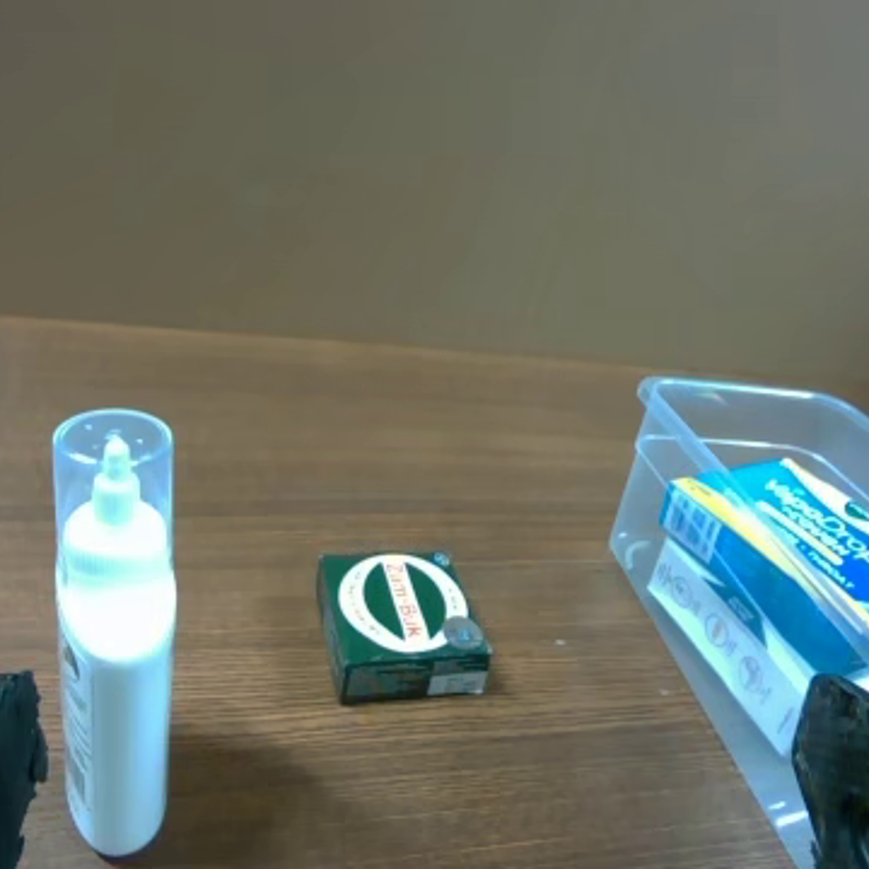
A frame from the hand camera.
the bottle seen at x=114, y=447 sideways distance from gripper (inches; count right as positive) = -3.1
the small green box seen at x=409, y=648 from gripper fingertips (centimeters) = 22.4
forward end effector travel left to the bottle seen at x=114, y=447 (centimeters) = 10.8
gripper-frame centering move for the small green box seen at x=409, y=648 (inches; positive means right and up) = -0.3, -5.6
